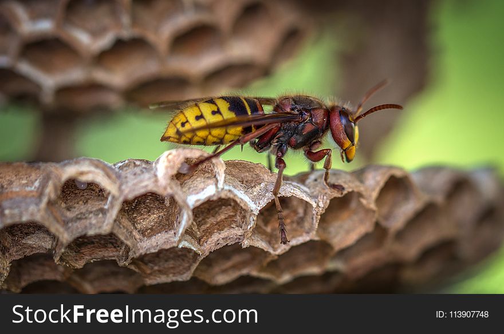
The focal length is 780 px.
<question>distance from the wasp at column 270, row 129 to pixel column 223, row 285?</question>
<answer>2.0 centimetres</answer>
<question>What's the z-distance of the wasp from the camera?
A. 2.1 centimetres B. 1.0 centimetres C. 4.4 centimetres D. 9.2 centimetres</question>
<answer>D</answer>
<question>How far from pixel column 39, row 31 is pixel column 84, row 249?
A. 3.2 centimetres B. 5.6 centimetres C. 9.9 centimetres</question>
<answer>A</answer>
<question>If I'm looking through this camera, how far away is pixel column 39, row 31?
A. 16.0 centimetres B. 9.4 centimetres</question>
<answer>B</answer>
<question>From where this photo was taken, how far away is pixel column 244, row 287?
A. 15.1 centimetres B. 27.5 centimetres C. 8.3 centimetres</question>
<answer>C</answer>
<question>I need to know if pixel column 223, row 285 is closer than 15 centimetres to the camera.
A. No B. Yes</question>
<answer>B</answer>
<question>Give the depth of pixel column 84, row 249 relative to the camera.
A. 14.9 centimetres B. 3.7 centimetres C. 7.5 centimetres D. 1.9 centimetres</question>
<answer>C</answer>
